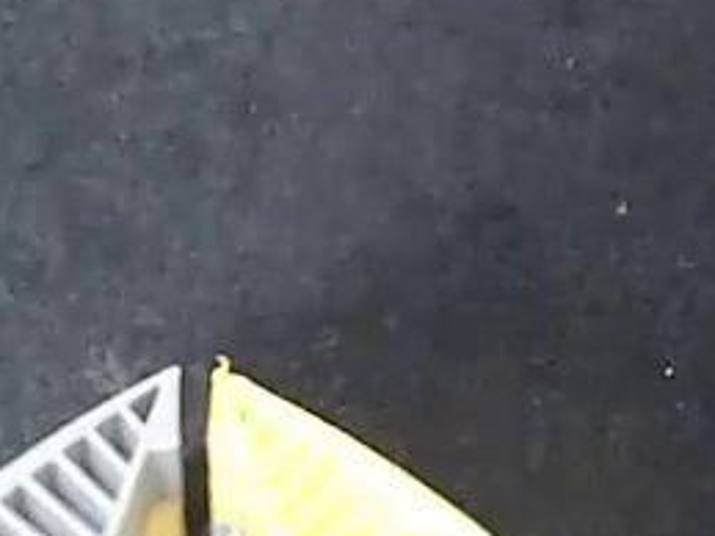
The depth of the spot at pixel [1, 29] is 13.3 cm.
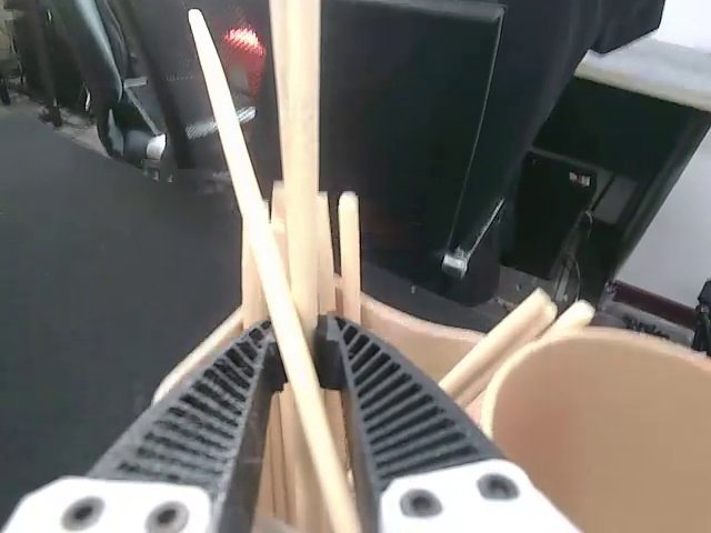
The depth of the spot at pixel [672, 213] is 114.0 cm.
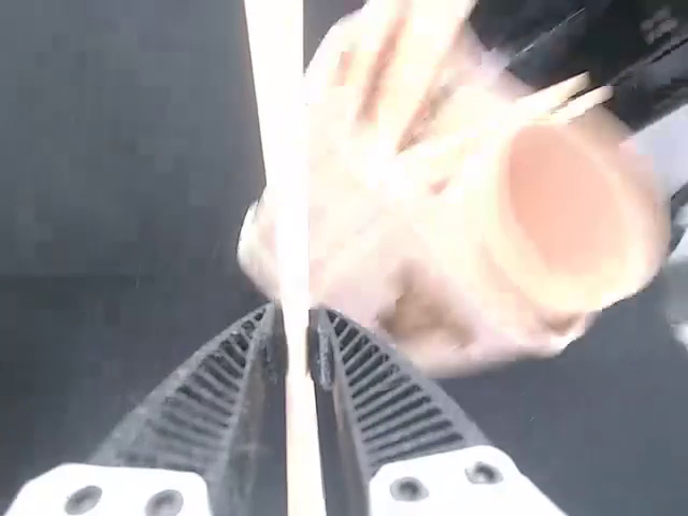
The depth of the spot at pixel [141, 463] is 8.1 cm.
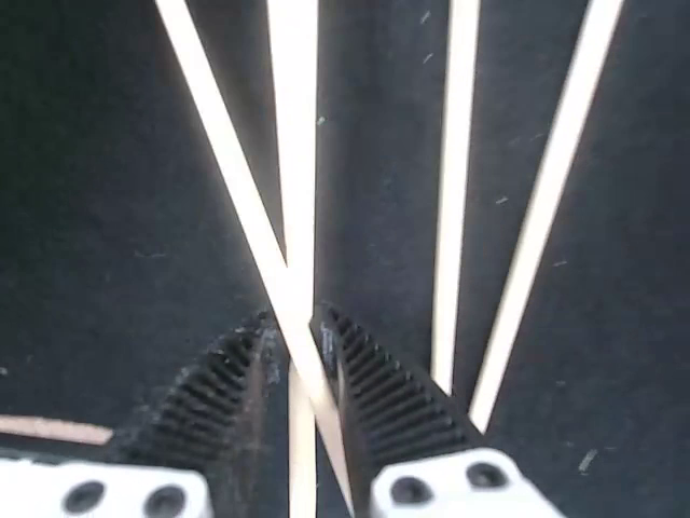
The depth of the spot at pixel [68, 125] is 12.3 cm.
